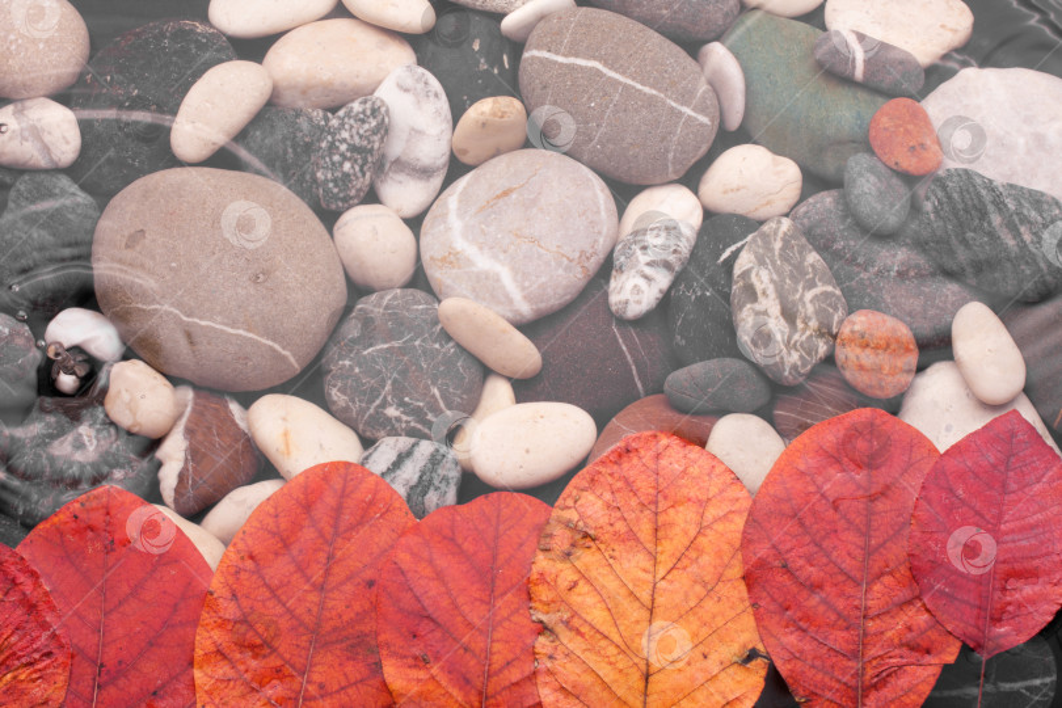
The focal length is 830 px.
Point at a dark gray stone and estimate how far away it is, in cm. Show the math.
Location: (397, 367)
Edges: (329, 341), (479, 397)
Apparent size = √((479 − 329)² + (397 − 341)²) = 160 px
True size ≈ 3.7 cm
Distance from the camera = focal length × true size / apparent size = 830 × 3.7 / 160 = 19.2 cm
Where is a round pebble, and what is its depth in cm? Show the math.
Location: (986, 354)
Edges: (965, 304), (1007, 401)
Apparent size = √((1007 − 965)² + (401 − 304)²) = 106 px
True size ≈ 2.3 cm
Distance from the camera = focal length × true size / apparent size = 830 × 2.3 / 106 = 18.0 cm
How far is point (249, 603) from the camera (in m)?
0.150
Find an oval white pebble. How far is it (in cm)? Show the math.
Location: (531, 443)
Edges: (472, 460), (595, 426)
Apparent size = √((595 − 472)² + (460 − 426)²) = 128 px
True size ≈ 2.8 cm
Distance from the camera = focal length × true size / apparent size = 830 × 2.8 / 128 = 18.2 cm
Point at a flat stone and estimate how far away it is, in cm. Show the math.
Location: (228, 273)
Edges: (100, 226), (333, 325)
Apparent size = √((333 − 100)² + (325 − 226)²) = 253 px
True size ≈ 6.0 cm
Distance from the camera = focal length × true size / apparent size = 830 × 6.0 / 253 = 19.7 cm
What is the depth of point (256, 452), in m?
0.191
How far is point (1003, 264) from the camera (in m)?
0.184
